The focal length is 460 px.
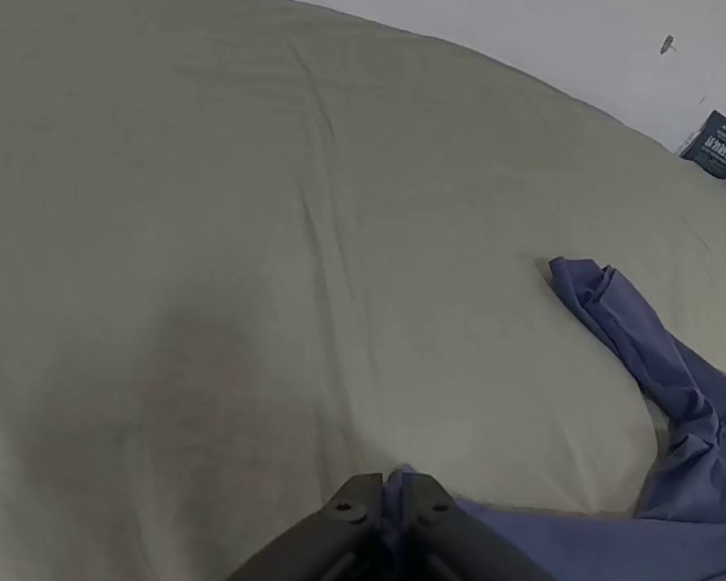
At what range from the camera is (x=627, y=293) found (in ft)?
1.043

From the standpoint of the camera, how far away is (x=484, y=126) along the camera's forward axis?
478mm

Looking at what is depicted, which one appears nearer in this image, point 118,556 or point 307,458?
point 118,556

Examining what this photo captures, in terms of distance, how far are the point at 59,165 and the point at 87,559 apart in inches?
9.06

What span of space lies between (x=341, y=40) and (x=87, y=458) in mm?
530

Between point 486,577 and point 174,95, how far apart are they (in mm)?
379

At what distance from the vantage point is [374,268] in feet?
0.917

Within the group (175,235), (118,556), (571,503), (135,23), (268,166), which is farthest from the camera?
(135,23)

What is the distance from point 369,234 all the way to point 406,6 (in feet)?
1.930

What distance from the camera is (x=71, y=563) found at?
0.440ft

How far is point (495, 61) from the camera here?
0.692 meters

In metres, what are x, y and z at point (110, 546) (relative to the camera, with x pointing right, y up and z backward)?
(-0.097, -0.097, -0.144)

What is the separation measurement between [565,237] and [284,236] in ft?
0.813

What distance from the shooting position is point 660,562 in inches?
7.04

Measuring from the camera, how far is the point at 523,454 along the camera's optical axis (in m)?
0.228

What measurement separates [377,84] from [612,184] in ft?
1.015

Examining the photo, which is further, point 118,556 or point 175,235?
point 175,235

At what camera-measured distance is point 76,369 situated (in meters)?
0.182

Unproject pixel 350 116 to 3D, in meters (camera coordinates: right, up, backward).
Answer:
(-0.012, 0.155, -0.395)

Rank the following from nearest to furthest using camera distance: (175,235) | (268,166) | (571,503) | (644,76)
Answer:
(571,503) < (175,235) < (268,166) < (644,76)

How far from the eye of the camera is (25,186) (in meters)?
0.231

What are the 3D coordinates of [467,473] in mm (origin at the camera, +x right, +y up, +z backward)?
(50, -90, -212)
